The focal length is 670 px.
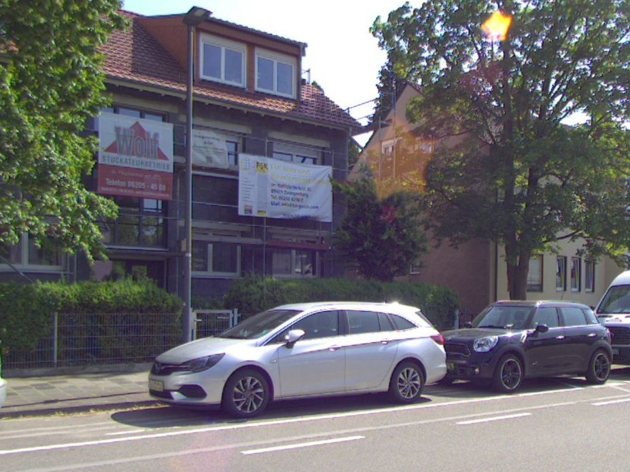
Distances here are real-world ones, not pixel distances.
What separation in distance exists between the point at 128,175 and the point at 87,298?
6251 mm

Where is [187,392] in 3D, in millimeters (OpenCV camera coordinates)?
(-1584, 1889, 8276)

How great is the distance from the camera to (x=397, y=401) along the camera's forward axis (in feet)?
30.8

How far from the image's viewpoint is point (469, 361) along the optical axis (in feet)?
36.7

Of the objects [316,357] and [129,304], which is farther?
[129,304]

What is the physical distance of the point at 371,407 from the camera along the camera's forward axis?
8875 millimetres

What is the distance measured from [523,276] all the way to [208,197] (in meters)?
15.2

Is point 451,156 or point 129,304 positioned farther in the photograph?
point 451,156

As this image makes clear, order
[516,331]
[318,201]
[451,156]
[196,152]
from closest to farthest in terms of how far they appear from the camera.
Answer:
1. [516,331]
2. [196,152]
3. [318,201]
4. [451,156]

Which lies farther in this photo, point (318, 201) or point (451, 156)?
point (451, 156)

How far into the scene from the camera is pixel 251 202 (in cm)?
1995

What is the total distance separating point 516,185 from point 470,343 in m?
16.2

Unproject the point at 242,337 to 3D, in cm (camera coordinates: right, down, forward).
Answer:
(-94, 128, 874)

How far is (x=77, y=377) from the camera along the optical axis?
1080 centimetres

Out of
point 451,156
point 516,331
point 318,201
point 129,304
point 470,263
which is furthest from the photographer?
point 470,263

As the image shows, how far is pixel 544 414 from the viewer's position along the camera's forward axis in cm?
835

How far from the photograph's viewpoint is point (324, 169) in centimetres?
2166

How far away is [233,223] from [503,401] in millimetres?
12528

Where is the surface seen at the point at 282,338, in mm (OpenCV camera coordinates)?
(-437, 1320, 8870)

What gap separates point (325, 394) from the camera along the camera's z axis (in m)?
10.1

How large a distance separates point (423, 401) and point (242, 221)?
12.2 meters

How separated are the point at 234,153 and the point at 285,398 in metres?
11.4

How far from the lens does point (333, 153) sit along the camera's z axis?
2299cm
